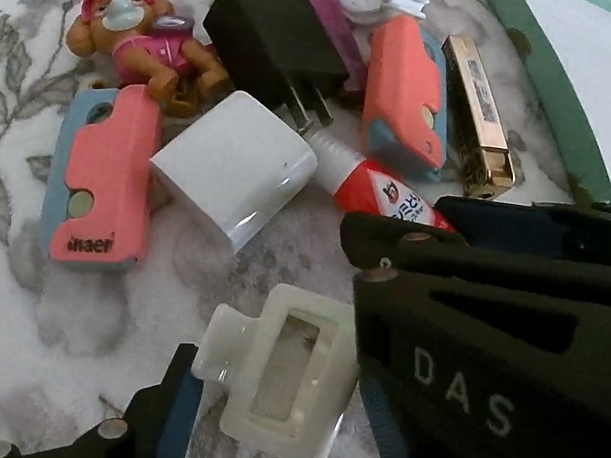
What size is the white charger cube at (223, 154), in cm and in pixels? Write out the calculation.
Real span ≈ 4.2 cm
Endpoints: (193, 123), (279, 210)
Span in pixels = √((279 − 193)² + (210 − 123)²) = 122 px
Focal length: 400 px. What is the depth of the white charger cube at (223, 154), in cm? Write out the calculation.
Depth = focal length × real span / span in pixels = 400 × 4.2 / 122 = 13.8 cm
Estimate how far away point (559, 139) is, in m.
0.170
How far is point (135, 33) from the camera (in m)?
0.139
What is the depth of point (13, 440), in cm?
12.0
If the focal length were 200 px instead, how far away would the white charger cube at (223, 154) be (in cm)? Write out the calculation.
Depth = focal length × real span / span in pixels = 200 × 4.2 / 122 = 6.9 cm
